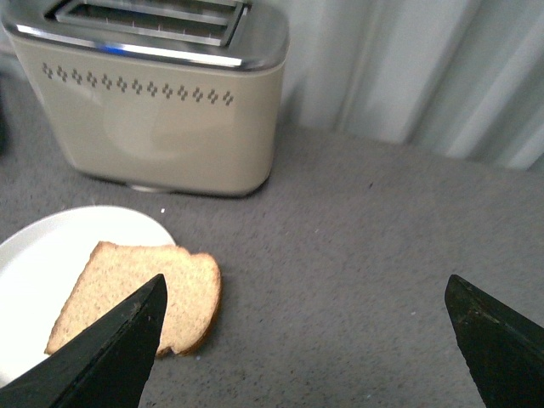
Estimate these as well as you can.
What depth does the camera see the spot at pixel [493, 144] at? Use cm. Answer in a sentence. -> Seen from the camera, the spot at pixel [493, 144] lies at a depth of 54.0 centimeters.
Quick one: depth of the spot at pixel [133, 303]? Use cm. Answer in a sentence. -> The distance between the lens and the spot at pixel [133, 303] is 8.4 centimeters.
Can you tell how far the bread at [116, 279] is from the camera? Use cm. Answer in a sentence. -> The distance between the lens and the bread at [116, 279] is 30.7 centimeters.
